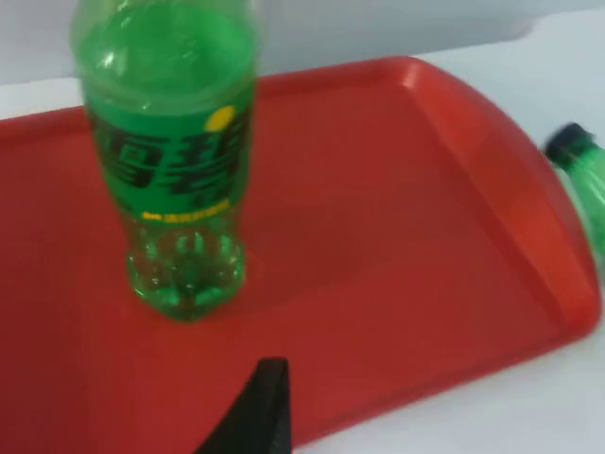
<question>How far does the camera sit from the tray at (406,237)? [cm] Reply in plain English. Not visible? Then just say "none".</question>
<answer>The tray at (406,237) sits about 37.0 cm away.</answer>
